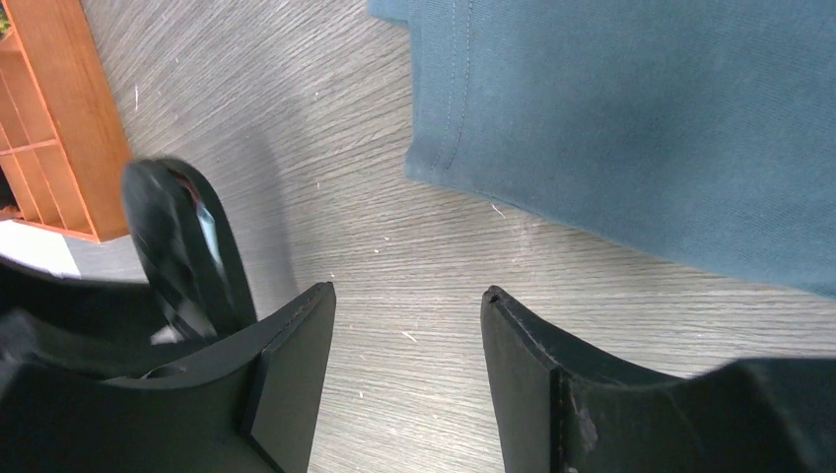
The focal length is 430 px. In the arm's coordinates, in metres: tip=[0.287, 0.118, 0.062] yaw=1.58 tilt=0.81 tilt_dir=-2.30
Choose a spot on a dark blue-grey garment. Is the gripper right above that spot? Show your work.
Dark blue-grey garment: pixel (628, 115)
Going straight down, the gripper lands at: (479, 249)
Gap right in the picture: about 0.054 m
Gap up in the picture: about 0.060 m
Picture right, in the arm's axes = (cos(yaw), sin(yaw)) = (cos(1.58), sin(1.58)) = (-0.009, 1.000)
Picture up, in the arm's axes = (-sin(yaw), cos(yaw)) = (-1.000, -0.009)
Move = gap right * picture right + gap up * picture up = 0.054 * (-0.009, 1.000) + 0.060 * (-1.000, -0.009) = (-0.060, 0.053) m
Target = tip + move = (0.287, 0.118) + (-0.060, 0.053) = (0.227, 0.171) m
Length of the move = sqrt((-0.060)^2 + 0.053^2) = 0.080 m
Lined up (within 0.02 m)? 0.080 >= 0.02, so no
